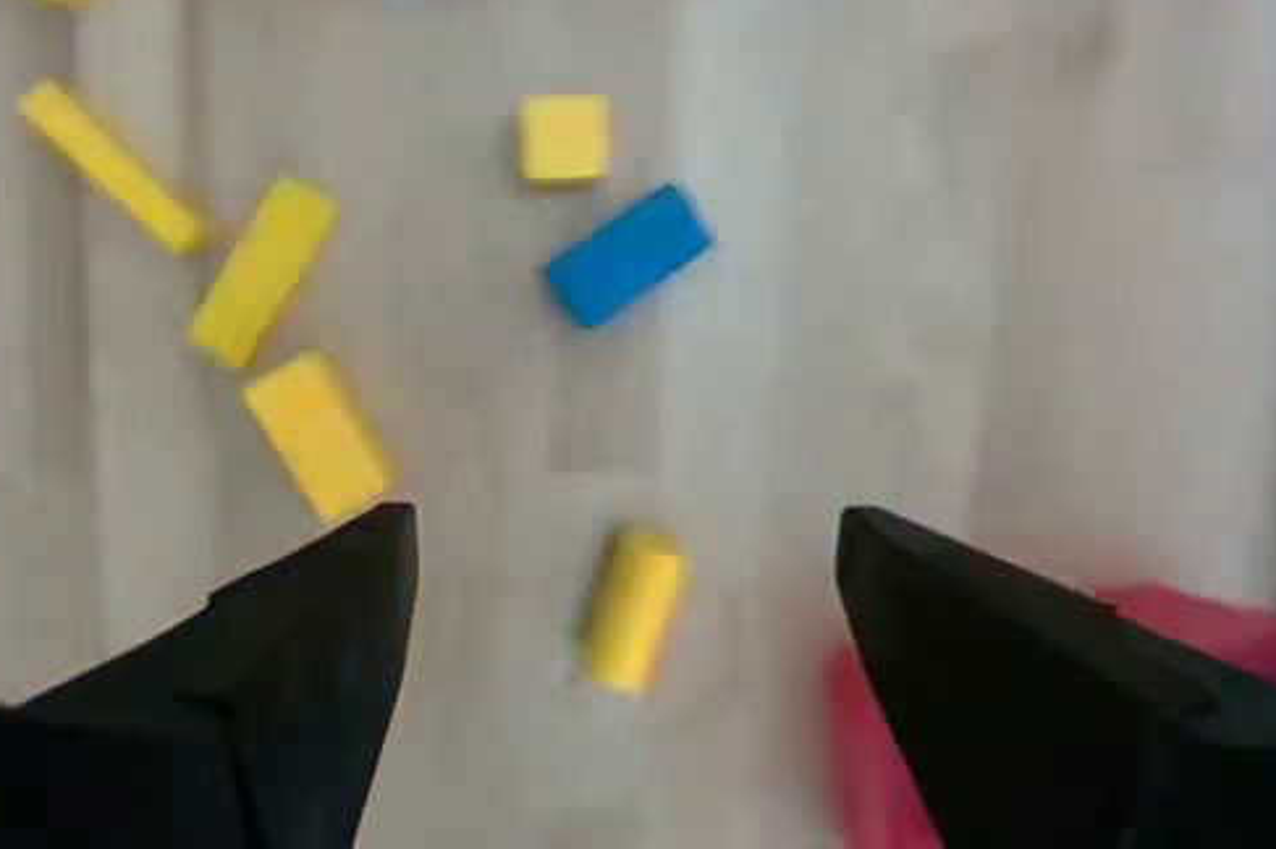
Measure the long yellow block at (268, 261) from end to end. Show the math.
Real size ≈ 7.6 cm
Opposite edges: (213, 352), (314, 187)
Size in the image = sqrt((314 - 213)^2 + (352 - 187)^2) = 193 px
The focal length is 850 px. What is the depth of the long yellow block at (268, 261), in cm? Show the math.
Depth = focal length * real size / size in the image = 850 * 7.6 / 193 = 33.5 cm
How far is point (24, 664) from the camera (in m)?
0.359
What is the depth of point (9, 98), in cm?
32.8
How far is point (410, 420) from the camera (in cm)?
35.6
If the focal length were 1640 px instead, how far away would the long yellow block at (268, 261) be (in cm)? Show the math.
Depth = focal length * real size / size in the image = 1640 * 7.6 / 193 = 64.6 cm
